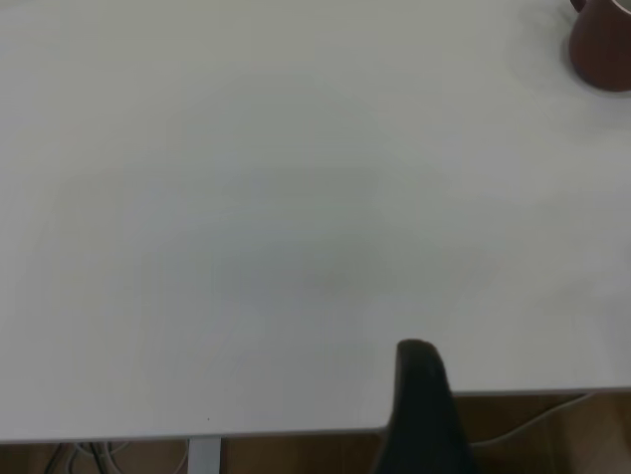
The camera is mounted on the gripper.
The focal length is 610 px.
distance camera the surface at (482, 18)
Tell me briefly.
614 millimetres from the camera.

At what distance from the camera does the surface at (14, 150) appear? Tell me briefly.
Approximately 566 millimetres.

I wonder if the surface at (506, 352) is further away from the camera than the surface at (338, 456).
no

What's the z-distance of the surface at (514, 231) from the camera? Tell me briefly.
519 millimetres from the camera.

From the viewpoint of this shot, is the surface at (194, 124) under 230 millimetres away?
no

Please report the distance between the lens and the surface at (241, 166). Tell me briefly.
It's roughly 552 millimetres from the lens.

